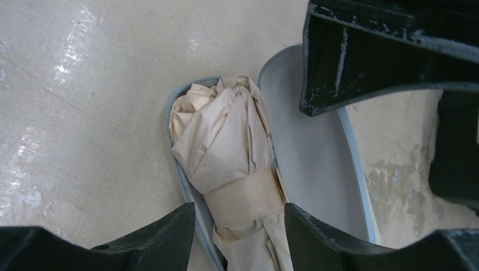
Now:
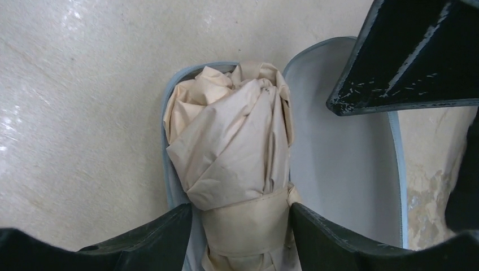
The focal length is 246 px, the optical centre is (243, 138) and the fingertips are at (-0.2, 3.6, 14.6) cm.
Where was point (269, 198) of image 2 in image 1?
[254, 177]
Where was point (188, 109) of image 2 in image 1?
[182, 117]
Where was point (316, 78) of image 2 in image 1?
[287, 79]
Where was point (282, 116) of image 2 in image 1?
[256, 111]
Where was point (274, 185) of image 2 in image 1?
[256, 166]
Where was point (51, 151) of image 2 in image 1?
[85, 165]
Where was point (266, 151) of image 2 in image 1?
[246, 139]
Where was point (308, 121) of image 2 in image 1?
[290, 122]
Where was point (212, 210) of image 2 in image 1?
[211, 192]
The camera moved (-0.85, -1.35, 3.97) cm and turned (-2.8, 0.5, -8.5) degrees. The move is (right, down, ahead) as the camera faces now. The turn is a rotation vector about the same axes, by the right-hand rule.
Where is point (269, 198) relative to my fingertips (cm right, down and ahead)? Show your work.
Same point in image 1: (254, 177)
Lens distortion: small
With the camera's turn undone = (254, 177) rotated by (2.8, -0.5, 8.5) degrees = (247, 166)
Parallax in y = 166 - 198 = -32 px
Pixels from centre = 166 - 138 = 28 px
Depth = (focal length × move down - pixels from centre × move ahead) / parallax = (246 × (-1.35) - 28 × 3.97) / (-32) = (-332.1 - 111.16) / (-32) = -443.26 / (-32) = 13.9 cm
Right of the camera = (x - centre x) × depth / focal length = (269 - 243) × 13.9 / 246 = 1.5 cm
Down from the camera = (y - centre y) × depth / focal length = (198 - 138) × 13.9 / 246 = 3.4 cm
Offset = (right, down, depth) - fingertips = (1.5, 3.4, 13.9) - (-0.2, 3.6, 14.6) = (1.7, -0.2, -0.7) cm
Between the fingers? yes
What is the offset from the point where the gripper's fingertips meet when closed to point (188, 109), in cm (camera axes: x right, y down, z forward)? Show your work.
Same point in image 1: (182, 117)
Lens distortion: small
With the camera's turn undone = (182, 117) rotated by (2.8, -0.5, 8.5) degrees = (184, 96)
Parallax in y = 96 - 109 = -13 px
Pixels from centre = 96 - 138 = -42 px
Depth = (focal length × move down - pixels from centre × move ahead) / parallax = (246 × (-1.35) - (-42) × 3.97) / (-13) = (-332.1 - (-166.74)) / (-13) = -165.36 / (-13) = 12.7 cm
Right of the camera = (x - centre x) × depth / focal length = (188 - 243) × 12.7 / 246 = -2.8 cm
Down from the camera = (y - centre y) × depth / focal length = (109 - 138) × 12.7 / 246 = -1.5 cm
Offset = (right, down, depth) - fingertips = (-2.8, -1.5, 12.7) - (-0.2, 3.6, 14.6) = (-2.6, -5.1, -1.9) cm
Between the fingers? no
